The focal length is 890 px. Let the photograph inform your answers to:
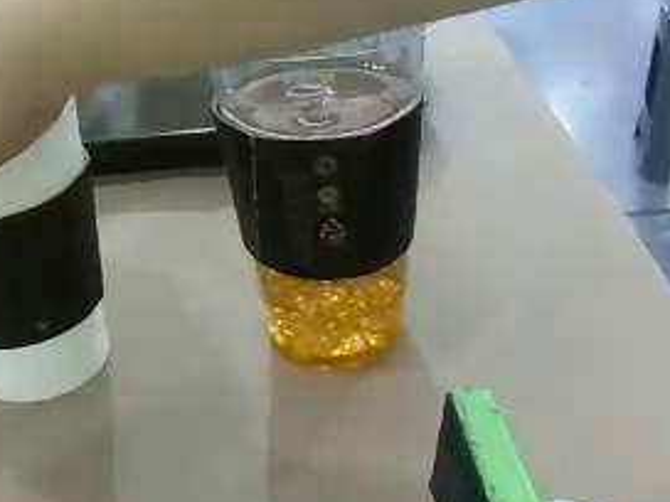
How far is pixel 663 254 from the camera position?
1914 mm

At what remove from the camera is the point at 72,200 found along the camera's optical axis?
0.313 metres

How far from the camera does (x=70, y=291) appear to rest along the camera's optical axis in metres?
0.326

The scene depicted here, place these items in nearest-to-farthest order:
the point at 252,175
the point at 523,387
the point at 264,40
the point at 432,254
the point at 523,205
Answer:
the point at 264,40 < the point at 252,175 < the point at 523,387 < the point at 432,254 < the point at 523,205

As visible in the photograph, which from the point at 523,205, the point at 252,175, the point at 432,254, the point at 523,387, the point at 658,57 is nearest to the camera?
the point at 252,175

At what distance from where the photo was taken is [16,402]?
0.345 metres

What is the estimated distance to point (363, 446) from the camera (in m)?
0.319

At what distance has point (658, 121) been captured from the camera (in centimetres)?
214.2

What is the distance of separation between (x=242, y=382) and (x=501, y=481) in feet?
0.801

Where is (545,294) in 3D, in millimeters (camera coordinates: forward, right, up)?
(391, 94, -20)

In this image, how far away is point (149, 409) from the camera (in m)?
0.341

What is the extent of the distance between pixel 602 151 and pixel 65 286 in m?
2.199

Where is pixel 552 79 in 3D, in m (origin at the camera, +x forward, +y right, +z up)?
(2.756, 0.703, 0.529)

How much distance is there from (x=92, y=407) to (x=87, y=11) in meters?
0.201

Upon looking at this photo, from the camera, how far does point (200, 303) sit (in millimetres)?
399

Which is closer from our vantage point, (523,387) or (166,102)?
(523,387)

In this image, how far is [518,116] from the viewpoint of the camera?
1.770 ft

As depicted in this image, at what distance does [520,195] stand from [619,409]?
0.532 ft

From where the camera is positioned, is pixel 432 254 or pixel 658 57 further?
pixel 658 57

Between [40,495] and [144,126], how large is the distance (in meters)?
0.308

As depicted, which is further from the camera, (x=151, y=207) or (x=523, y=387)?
(x=151, y=207)

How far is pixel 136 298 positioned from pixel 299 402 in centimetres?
10.6

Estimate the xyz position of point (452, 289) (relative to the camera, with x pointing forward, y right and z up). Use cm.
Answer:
(39.8, 5.3, -1.7)
